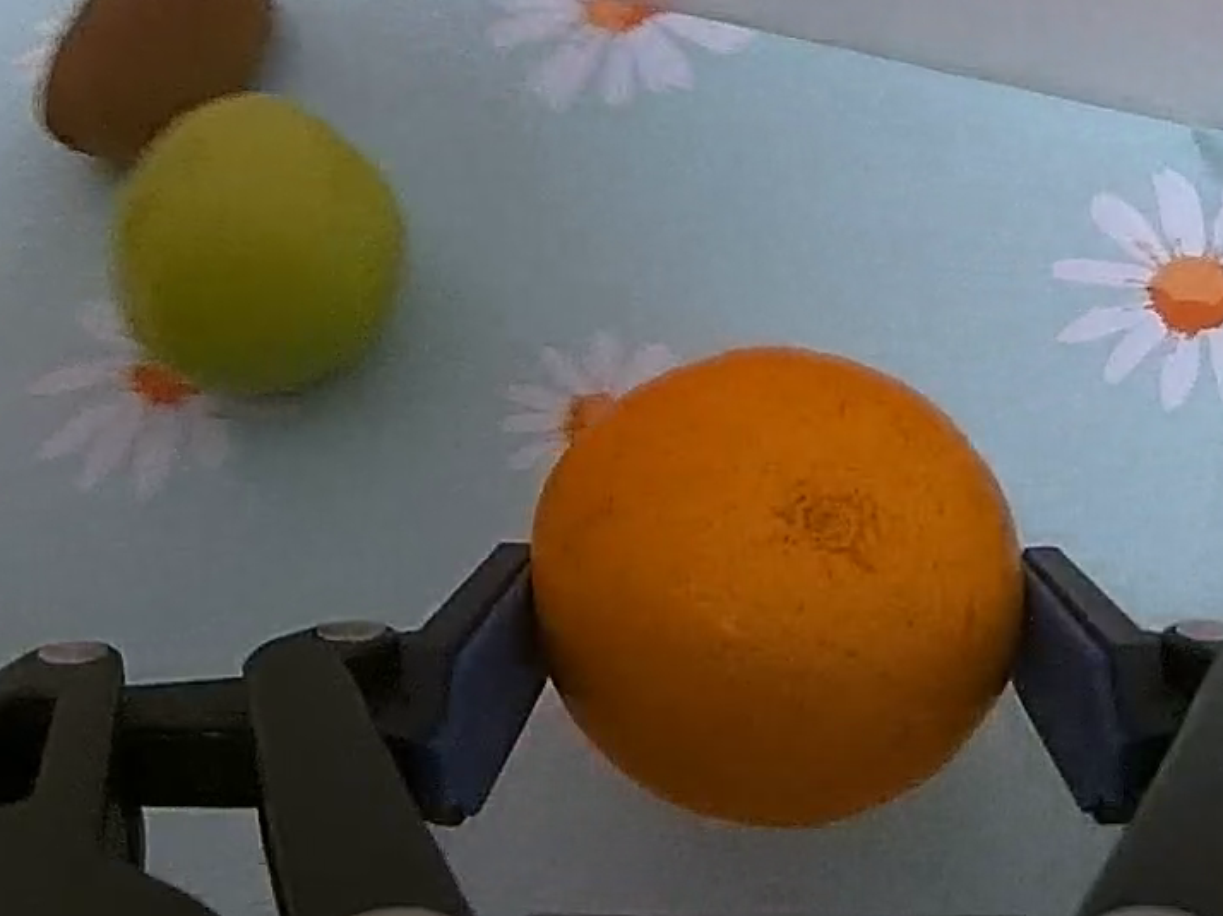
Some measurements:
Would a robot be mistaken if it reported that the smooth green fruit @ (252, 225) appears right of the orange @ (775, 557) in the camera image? Yes.
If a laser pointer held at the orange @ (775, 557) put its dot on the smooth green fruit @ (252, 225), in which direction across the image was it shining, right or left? Left.
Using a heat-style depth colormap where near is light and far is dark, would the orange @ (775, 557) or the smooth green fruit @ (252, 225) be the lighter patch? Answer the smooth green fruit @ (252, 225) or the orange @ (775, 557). The orange.
